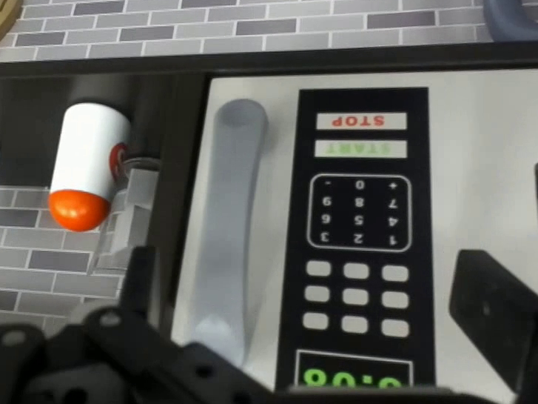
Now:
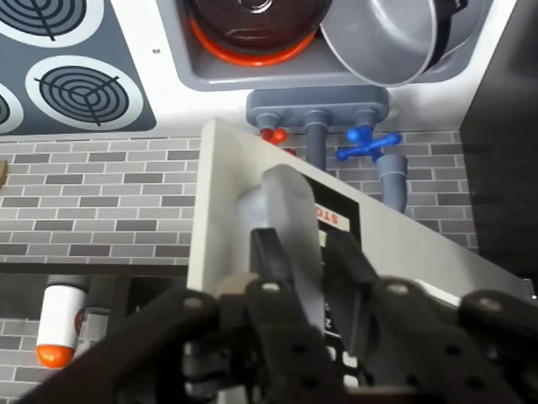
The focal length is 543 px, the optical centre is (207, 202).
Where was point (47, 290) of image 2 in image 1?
[68, 112]
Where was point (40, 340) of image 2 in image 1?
[55, 186]
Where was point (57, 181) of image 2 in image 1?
[89, 11]
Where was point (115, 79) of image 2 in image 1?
out of view
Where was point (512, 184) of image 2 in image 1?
out of view
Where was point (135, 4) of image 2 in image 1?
out of view
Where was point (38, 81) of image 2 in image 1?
out of view
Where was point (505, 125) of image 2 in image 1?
out of view
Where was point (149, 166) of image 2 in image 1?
out of view
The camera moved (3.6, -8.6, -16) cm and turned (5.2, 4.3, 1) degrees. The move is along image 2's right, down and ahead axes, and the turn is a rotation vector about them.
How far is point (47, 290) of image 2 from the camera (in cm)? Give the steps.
Match in image 1: (68, 112)
Lens distortion: small
Corrected for the turn = (68, 112) rotated by (-5.2, -4.3, -1) degrees = (24, 163)
Parallax in y = 163 − 290 = -127 px
Pixels from centre = 163 − 202 = -39 px
Depth = (focal length × move down − pixels from centre × move ahead) ÷ parallax = (543 × (-8.6) − (-39) × (-16)) ÷ (-127) = (-4669.8 − 624) ÷ (-127) = -5293.8 ÷ (-127) = 41.7 cm
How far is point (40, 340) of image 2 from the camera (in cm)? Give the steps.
Match in image 1: (55, 186)
Lens distortion: small
Corrected for the turn = (55, 186) rotated by (-5.2, -4.3, -1) degrees = (10, 239)
Parallax in y = 239 − 340 = -101 px
Pixels from centre = 239 − 202 = 37 px
Depth = (focal length × move down − pixels from centre × move ahead) ÷ parallax = (543 × (-8.6) − 37 × (-16)) ÷ (-101) = (-4669.8 − (-592)) ÷ (-101) = -4077.8 ÷ (-101) = 40.4 cm
